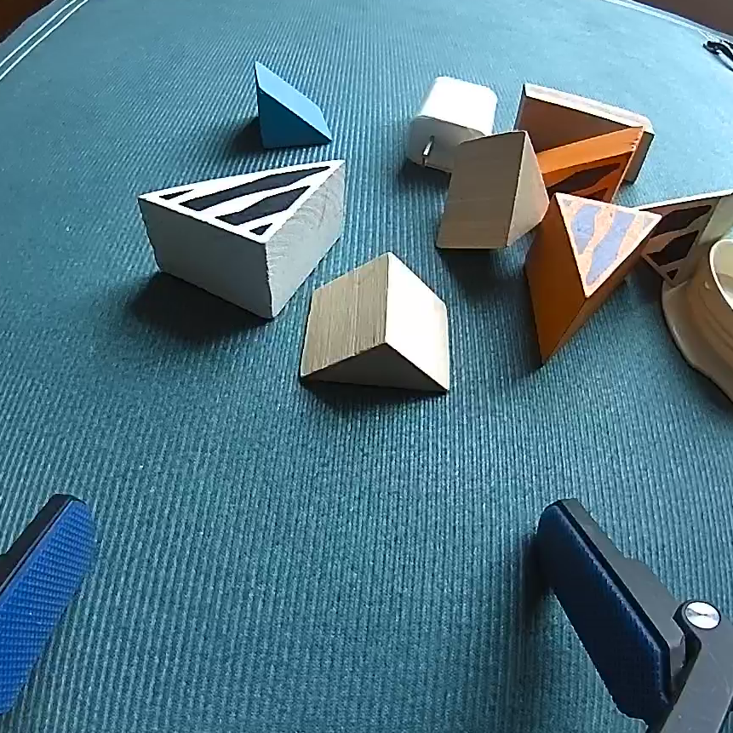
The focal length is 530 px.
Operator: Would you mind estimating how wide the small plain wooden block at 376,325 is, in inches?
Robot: About 1.5in.
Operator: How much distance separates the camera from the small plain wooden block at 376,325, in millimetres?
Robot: About 122mm.
